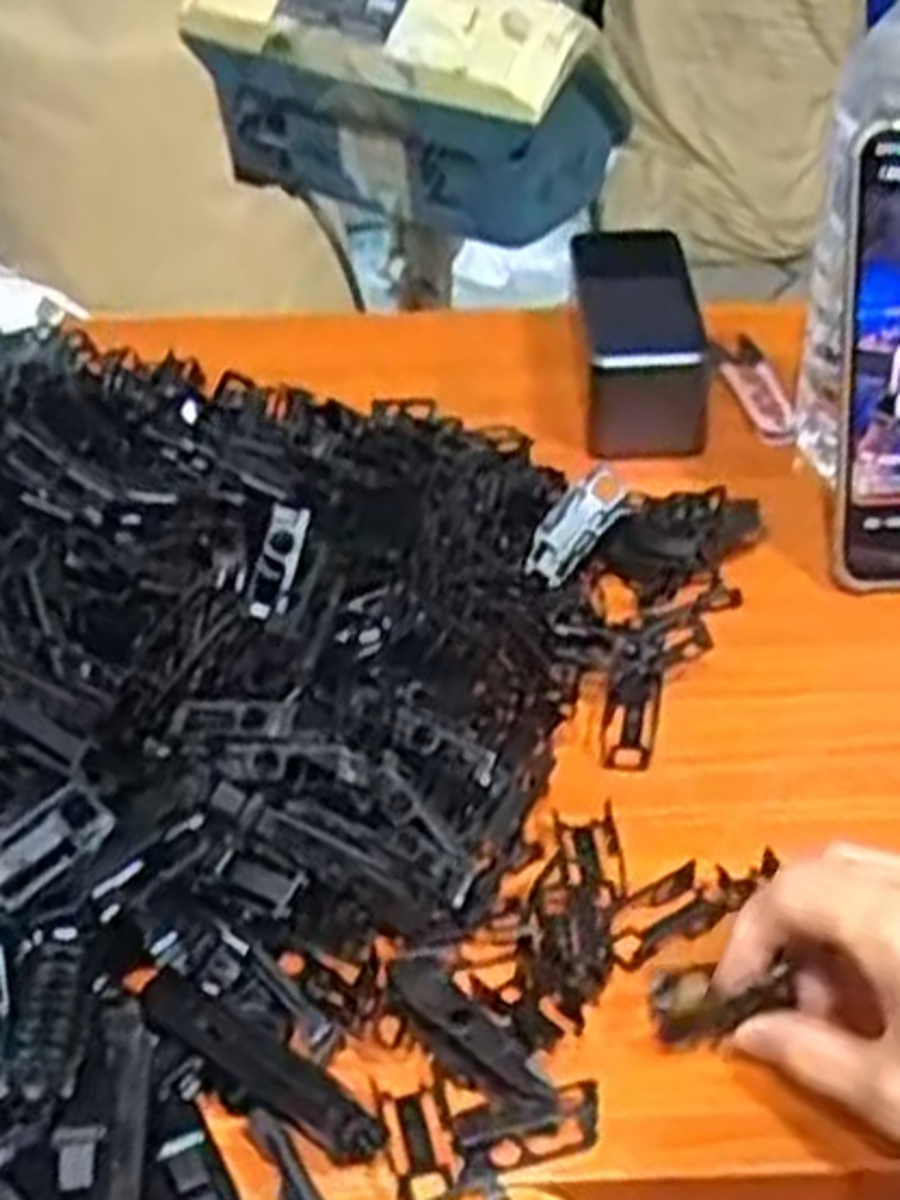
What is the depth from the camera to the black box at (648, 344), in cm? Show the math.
Edge pixels: (634, 230), (652, 458)
True size parallel to the image plane ≈ 10.3 cm
Size in pixels = √((652 - 634)² + (458 - 230)²) = 229 px
Focal length ≈ 1460 px
Depth = focal length × true size / size in pixels = 1460 × 10.3 / 229 = 65.7 cm
